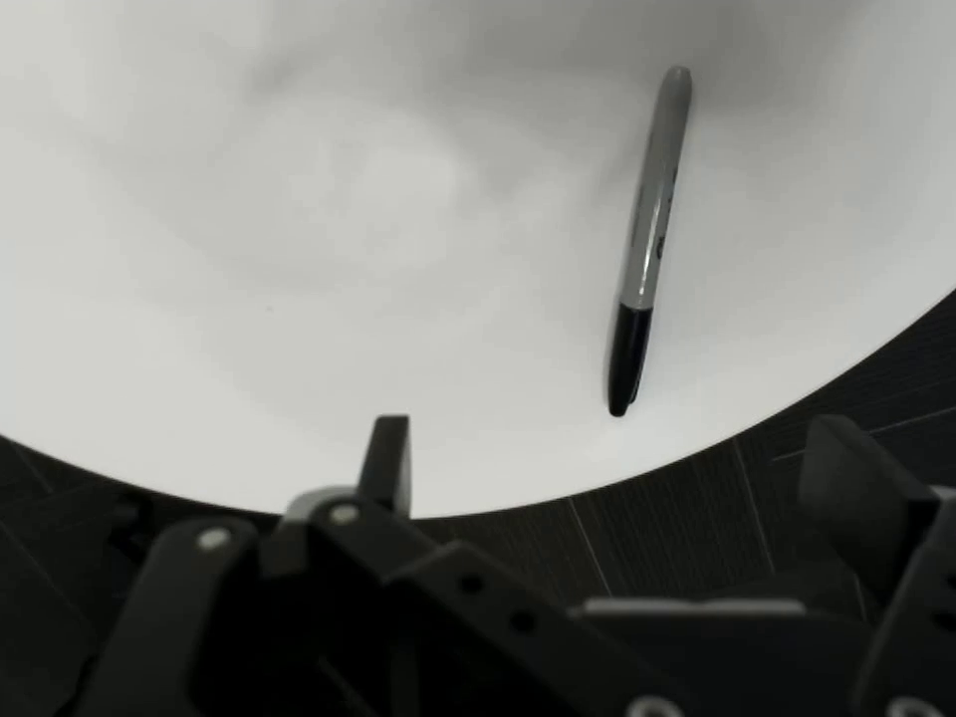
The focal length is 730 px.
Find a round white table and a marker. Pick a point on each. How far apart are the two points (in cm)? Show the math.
Round white table: at (173, 299), depth ≈ 29.6 cm
Marker: at (650, 245), depth ≈ 27.5 cm
Gap across the image ≈ 18.9 cm
Depth gap = 29.6 - 27.5 = 2.1 cm
Total distance = √(gap across the image² + depth gap²) = √(18.9² + 2.1²) = 19.0 cm
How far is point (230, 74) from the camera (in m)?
0.256
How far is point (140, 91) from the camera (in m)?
0.260
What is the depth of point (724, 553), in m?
1.257
